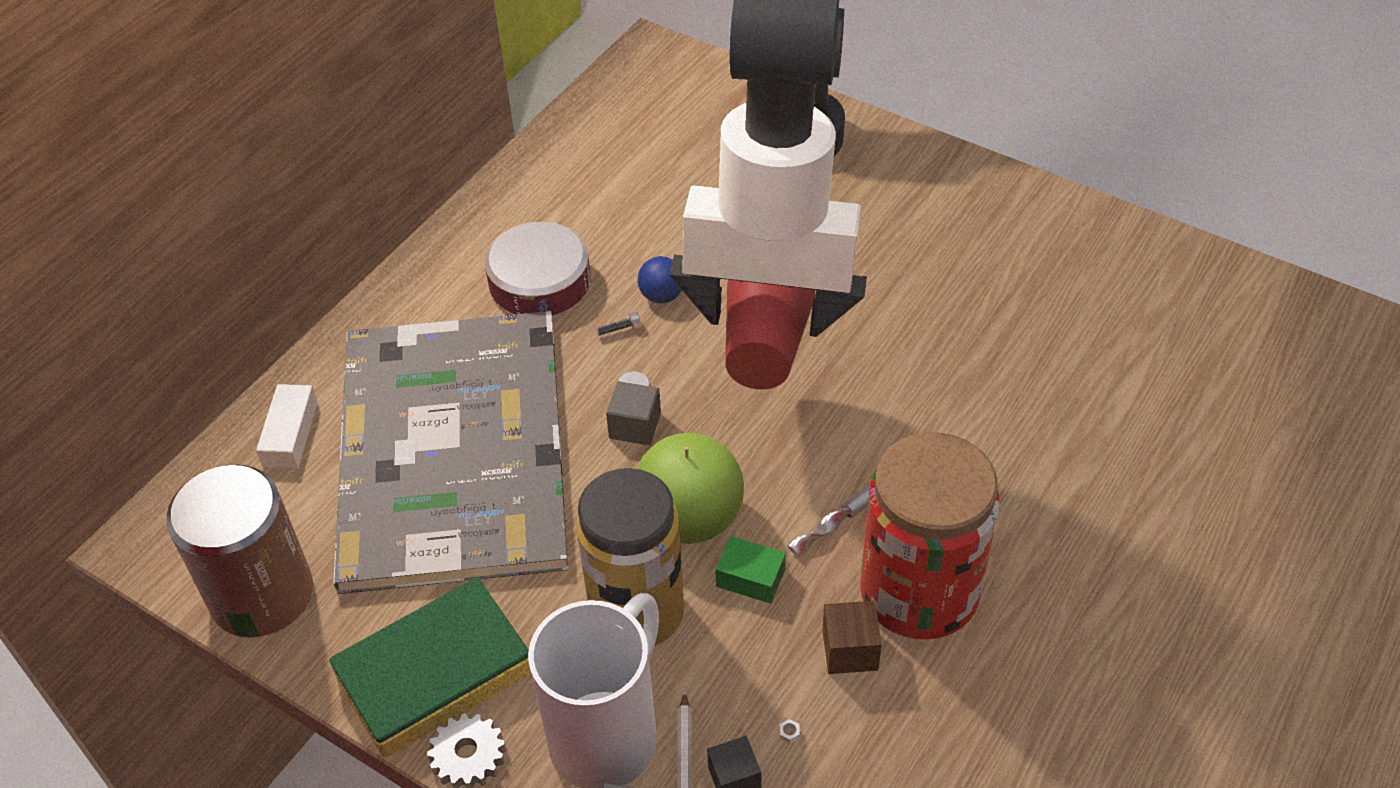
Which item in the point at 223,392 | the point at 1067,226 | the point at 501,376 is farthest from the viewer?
the point at 223,392

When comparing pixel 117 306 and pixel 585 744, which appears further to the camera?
pixel 117 306

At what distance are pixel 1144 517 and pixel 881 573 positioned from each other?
229 mm

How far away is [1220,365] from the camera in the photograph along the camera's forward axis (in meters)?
1.214

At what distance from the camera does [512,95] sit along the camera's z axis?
2757 millimetres

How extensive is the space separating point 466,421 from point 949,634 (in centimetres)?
39.7

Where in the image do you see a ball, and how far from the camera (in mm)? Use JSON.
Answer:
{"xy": [658, 280], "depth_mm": 1244}

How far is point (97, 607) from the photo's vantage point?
4.902 feet

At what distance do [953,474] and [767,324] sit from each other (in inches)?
7.34

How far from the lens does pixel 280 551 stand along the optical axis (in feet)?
3.383

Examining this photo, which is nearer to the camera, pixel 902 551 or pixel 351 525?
pixel 902 551

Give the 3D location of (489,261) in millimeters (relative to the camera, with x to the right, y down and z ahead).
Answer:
(-172, -108, 1260)

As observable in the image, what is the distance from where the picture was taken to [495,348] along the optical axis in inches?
48.23

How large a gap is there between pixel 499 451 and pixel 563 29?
1851 millimetres

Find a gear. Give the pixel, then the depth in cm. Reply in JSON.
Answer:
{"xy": [460, 738], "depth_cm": 101.3}

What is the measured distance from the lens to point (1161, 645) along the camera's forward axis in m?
1.056

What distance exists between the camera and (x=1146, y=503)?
1.131 meters

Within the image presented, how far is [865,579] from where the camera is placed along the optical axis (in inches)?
41.58

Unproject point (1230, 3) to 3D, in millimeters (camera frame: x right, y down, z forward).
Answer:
(988, -727, 2872)
